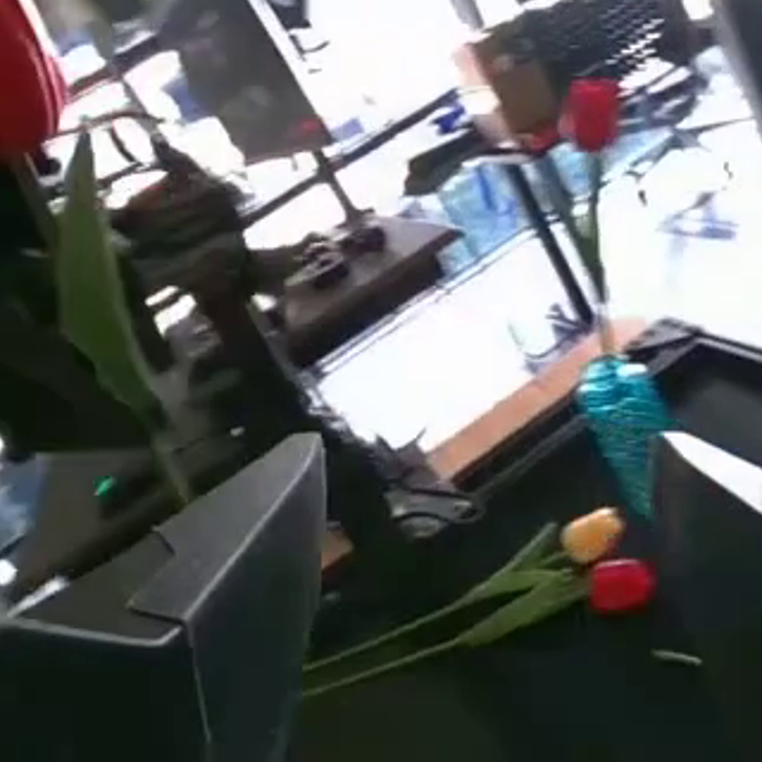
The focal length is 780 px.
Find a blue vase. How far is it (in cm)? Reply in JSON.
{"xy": [620, 401], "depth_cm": 57.3}
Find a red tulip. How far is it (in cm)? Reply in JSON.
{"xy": [589, 122], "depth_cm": 49.0}
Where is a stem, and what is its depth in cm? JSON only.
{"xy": [451, 644], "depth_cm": 60.1}
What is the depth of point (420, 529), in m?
0.716
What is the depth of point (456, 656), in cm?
59.2
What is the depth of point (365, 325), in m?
1.084
